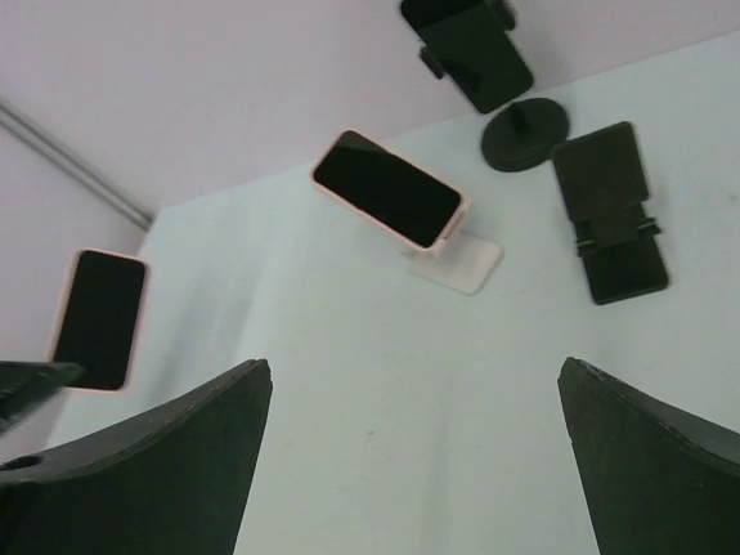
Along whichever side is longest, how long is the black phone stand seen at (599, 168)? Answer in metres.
It measures roughly 0.148 m.
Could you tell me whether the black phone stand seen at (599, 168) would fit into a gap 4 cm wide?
No.
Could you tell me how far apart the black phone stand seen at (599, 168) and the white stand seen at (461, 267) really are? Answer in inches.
I'd say 7.5 in.
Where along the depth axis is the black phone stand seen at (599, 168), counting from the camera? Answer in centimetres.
I'd estimate 41.0 cm.
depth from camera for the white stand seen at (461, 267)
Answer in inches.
It's about 21.9 in away.
